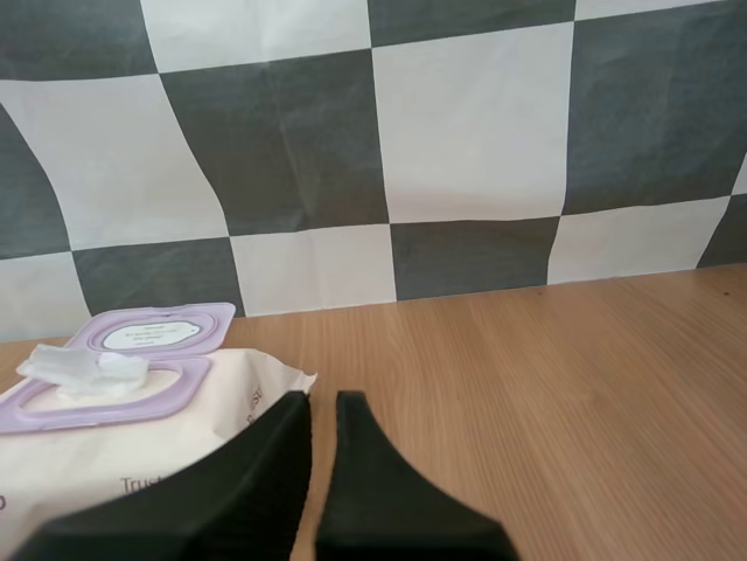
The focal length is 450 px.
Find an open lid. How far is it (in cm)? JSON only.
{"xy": [151, 333], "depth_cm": 31.7}
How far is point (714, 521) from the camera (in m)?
0.230
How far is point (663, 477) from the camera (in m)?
0.254
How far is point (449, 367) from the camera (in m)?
0.355
